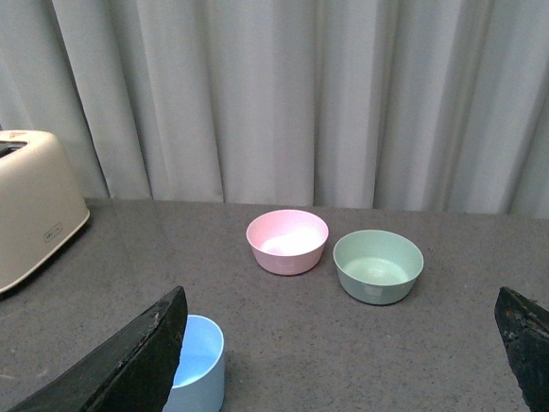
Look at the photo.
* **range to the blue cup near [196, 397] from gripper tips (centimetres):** 27.3
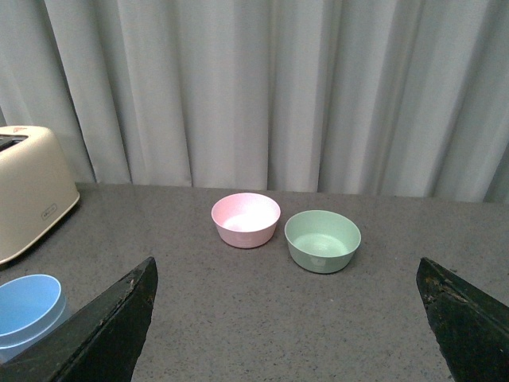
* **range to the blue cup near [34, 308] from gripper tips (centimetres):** 38.1
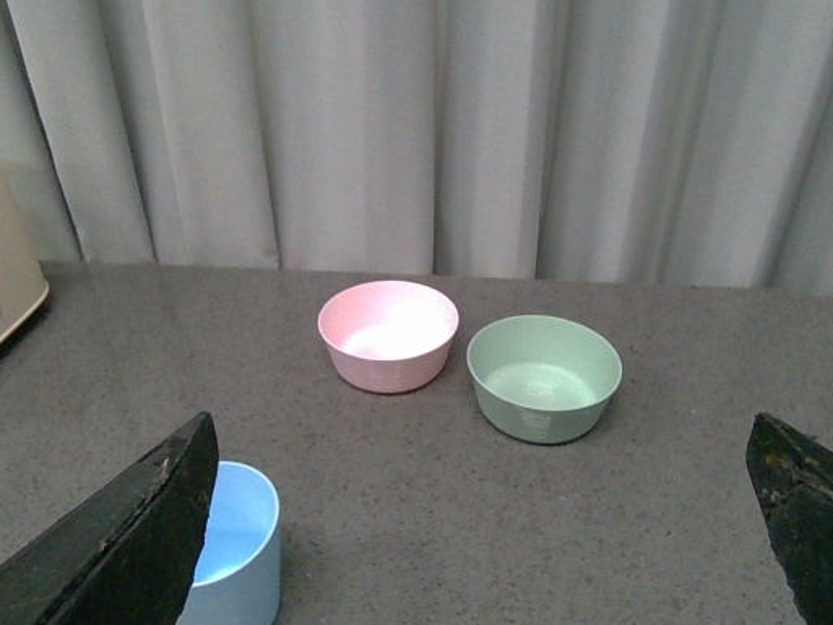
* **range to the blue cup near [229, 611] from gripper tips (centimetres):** 28.0
